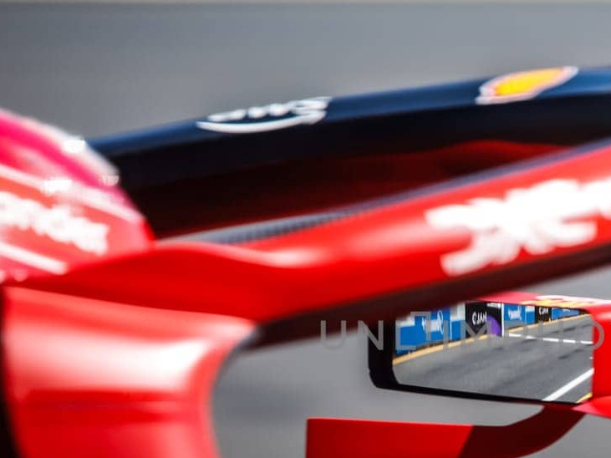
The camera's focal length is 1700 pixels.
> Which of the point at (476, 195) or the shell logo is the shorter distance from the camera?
the point at (476, 195)
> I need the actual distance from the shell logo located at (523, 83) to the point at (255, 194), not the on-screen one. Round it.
approx. 0.2m
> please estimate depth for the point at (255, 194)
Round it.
approx. 1.3m
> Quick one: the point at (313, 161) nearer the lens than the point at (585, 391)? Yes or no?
yes
